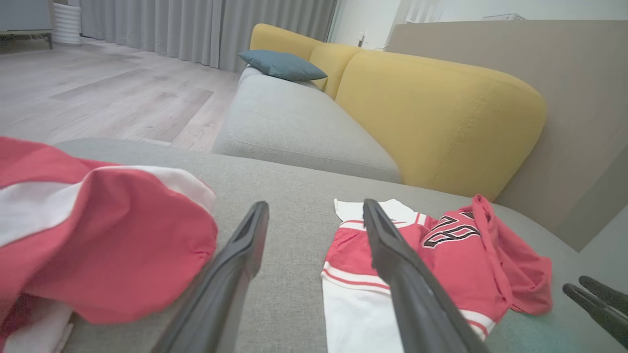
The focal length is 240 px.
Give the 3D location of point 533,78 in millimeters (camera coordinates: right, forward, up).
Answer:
(721, 753, 358)

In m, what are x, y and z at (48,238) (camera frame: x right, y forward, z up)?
(-0.139, 0.118, -0.027)

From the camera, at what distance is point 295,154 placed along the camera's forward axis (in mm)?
631

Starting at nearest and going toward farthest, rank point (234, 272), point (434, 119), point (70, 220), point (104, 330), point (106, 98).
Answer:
point (234, 272)
point (70, 220)
point (104, 330)
point (434, 119)
point (106, 98)

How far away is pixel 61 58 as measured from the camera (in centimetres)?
182.0

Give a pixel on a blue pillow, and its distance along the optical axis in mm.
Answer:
(282, 65), 1560 mm

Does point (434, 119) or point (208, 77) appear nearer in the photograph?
point (434, 119)

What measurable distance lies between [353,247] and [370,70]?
3.781 ft

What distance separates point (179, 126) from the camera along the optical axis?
1.343 m

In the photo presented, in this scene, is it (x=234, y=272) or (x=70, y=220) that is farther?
(x=70, y=220)

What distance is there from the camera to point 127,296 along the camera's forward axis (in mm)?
143

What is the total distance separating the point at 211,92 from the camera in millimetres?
2114

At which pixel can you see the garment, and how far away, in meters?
(457, 255), 0.236 meters

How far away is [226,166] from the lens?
0.398 metres

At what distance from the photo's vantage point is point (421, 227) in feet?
1.003

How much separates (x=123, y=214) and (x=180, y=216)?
0.132 ft

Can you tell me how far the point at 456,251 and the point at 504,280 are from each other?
0.147 feet

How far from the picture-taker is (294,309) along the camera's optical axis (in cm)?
21.1

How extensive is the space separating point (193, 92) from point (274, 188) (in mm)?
2010
